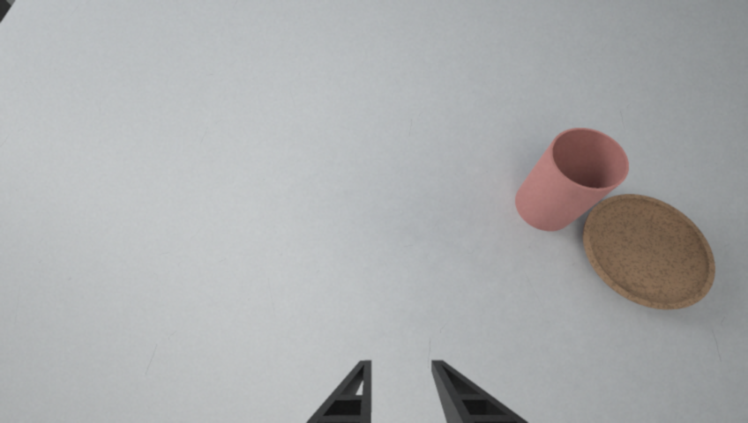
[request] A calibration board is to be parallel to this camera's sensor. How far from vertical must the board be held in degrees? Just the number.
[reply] 65
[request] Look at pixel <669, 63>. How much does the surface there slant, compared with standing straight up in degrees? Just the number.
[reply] 90
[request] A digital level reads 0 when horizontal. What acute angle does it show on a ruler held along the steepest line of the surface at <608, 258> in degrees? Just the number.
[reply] 0
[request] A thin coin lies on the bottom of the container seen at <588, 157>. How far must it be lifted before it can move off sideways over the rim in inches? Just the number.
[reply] 2
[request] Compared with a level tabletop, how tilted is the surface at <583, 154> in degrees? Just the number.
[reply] 90
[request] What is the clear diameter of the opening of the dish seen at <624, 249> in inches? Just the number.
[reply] 3
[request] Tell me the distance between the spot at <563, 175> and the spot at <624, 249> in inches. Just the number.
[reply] 3
